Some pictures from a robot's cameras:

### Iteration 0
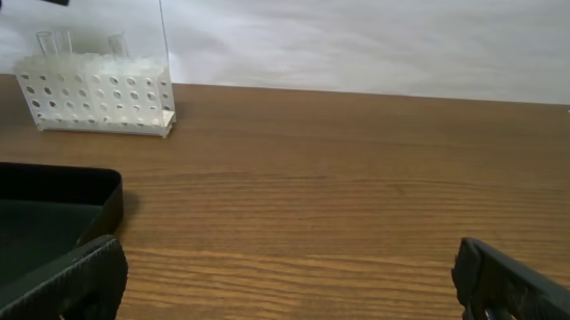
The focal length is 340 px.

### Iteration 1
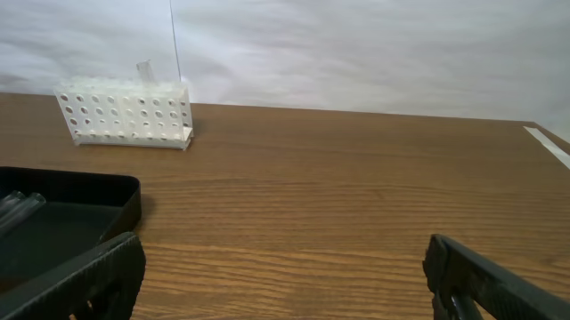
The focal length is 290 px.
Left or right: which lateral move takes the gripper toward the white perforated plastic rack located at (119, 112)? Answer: left
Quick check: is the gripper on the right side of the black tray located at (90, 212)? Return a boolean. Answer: True
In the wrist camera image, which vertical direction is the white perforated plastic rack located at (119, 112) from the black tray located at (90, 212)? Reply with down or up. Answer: up
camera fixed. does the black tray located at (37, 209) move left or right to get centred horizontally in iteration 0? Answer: right
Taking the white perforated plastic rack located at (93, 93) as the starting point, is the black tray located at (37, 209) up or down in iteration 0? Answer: down
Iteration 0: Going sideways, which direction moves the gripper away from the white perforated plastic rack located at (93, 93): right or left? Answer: right
